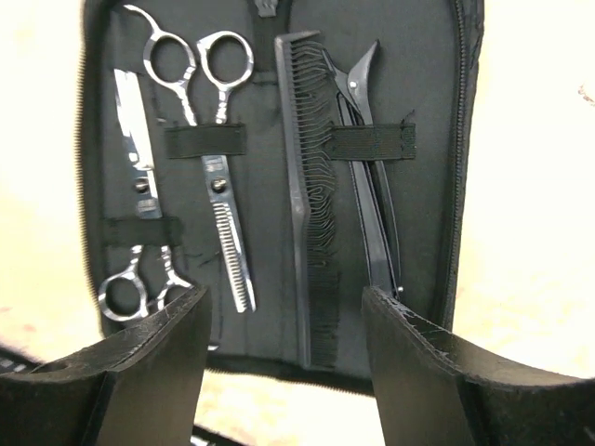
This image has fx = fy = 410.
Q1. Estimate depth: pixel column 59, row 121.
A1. 0.23 metres

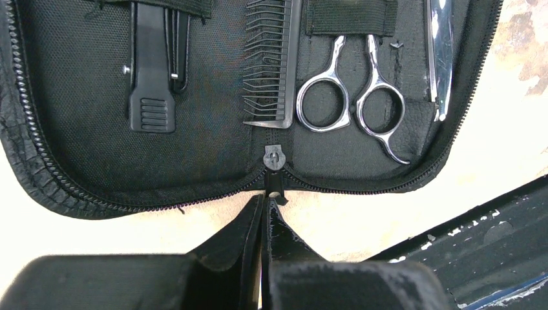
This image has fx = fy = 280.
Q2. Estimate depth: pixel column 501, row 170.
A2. 0.16 metres

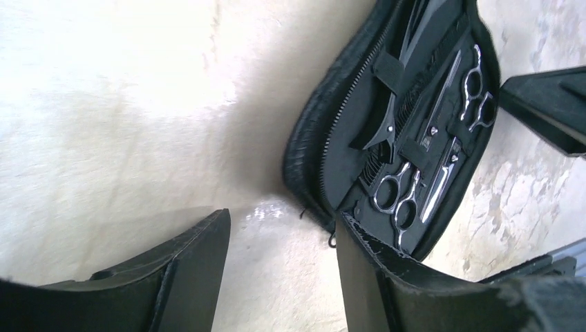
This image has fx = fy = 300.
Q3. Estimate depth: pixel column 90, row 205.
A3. 0.13 metres

